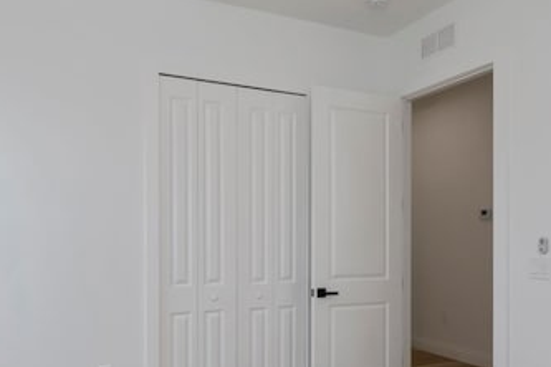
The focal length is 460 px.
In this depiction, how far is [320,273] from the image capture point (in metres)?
3.26

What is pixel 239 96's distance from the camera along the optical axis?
3258 millimetres

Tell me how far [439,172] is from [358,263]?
8.04 feet

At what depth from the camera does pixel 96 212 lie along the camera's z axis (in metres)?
2.69

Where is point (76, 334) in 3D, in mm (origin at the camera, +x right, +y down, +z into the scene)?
(-1197, 908, 2544)

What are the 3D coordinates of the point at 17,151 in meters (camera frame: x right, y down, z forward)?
(-1.48, -0.19, 2.50)

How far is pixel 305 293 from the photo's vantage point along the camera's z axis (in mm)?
3369

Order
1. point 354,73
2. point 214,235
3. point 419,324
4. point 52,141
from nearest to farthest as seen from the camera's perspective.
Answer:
point 52,141 < point 214,235 < point 354,73 < point 419,324

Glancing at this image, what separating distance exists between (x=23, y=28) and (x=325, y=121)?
6.60 ft

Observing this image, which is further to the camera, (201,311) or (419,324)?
(419,324)

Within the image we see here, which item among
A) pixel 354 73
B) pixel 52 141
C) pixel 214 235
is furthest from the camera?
pixel 354 73

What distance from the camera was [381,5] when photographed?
3.44 metres

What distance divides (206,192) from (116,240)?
681 millimetres

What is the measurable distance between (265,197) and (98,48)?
4.76 feet

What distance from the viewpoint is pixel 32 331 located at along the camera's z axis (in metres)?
2.43

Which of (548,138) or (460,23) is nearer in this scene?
(548,138)

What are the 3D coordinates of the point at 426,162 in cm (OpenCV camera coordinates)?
(169, -20, 562)

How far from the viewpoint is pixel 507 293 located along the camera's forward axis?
2871 mm

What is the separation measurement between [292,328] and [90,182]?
5.73 feet

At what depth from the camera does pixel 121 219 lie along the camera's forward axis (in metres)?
2.76

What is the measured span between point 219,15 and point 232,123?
28.6 inches

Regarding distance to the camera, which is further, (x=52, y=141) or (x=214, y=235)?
(x=214, y=235)

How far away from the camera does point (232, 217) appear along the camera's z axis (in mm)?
3133
